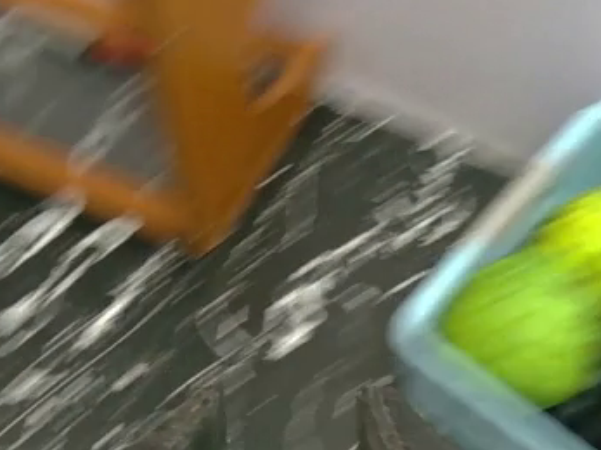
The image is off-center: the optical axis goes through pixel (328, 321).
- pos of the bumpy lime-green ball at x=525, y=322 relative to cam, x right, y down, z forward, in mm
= (82, 1, 285)
